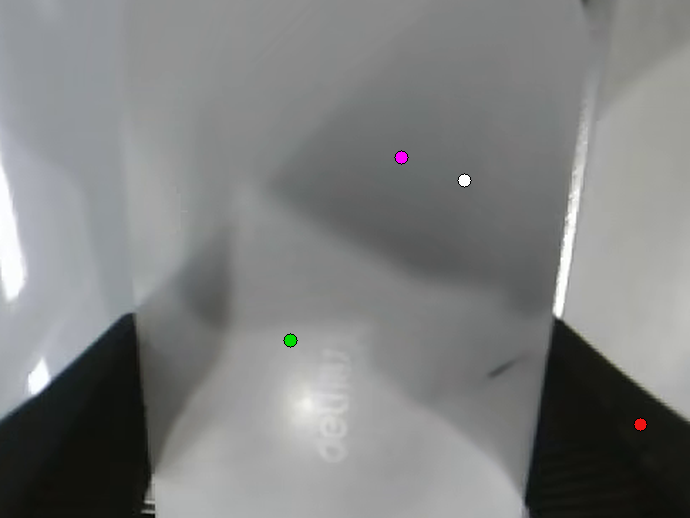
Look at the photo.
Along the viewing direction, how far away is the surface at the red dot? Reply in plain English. From the viewpoint of this photo, the surface at the red dot is 3.3 inches away.
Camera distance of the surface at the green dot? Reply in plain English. The picture puts the surface at the green dot at a depth of 4.0 inches.
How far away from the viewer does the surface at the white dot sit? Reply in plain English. The camera is separated from the surface at the white dot by 3.6 inches.
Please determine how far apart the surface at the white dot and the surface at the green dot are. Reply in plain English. The surface at the white dot and the surface at the green dot are 1.3 inches apart.
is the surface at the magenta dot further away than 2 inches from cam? Yes
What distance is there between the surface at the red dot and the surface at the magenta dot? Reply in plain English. The real-world distance between the surface at the red dot and the surface at the magenta dot is approximately 1.7 inches.
